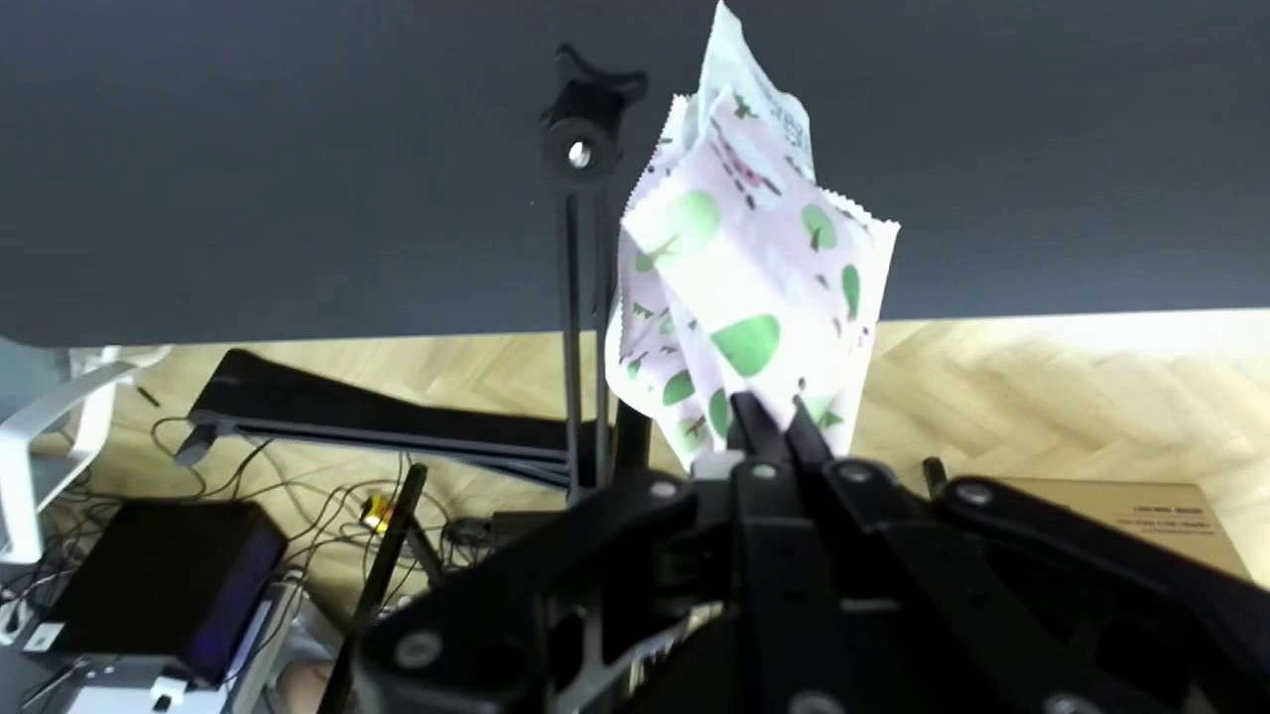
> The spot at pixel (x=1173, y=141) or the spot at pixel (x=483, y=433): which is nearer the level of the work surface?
the spot at pixel (x=1173, y=141)
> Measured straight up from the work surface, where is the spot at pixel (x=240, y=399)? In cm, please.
17.6cm
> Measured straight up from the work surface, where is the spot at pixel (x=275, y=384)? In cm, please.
16.1cm
